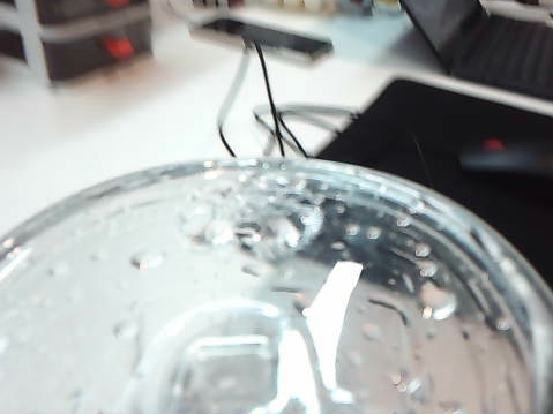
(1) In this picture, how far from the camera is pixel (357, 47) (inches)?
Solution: 26.2 inches
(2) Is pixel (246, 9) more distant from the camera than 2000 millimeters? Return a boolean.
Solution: false
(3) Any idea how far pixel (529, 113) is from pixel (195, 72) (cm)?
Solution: 34.5 centimeters
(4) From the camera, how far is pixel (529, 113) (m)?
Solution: 0.523 meters
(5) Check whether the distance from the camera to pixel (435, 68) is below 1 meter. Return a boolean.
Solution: true
